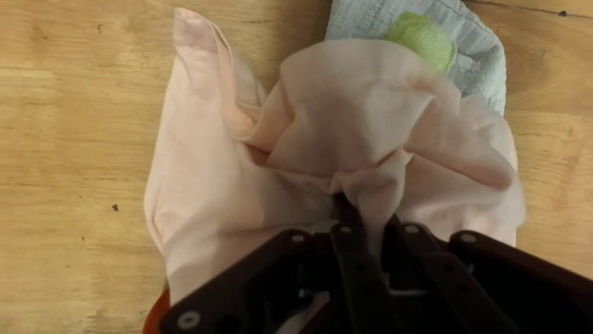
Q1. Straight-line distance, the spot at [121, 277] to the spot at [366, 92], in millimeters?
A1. 197

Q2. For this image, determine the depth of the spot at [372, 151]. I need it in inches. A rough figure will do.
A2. 6

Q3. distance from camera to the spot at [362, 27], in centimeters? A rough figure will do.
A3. 23

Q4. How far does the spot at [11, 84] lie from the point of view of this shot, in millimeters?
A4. 209

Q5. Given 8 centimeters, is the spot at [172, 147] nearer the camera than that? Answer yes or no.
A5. no

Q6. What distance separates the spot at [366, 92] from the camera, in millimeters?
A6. 157

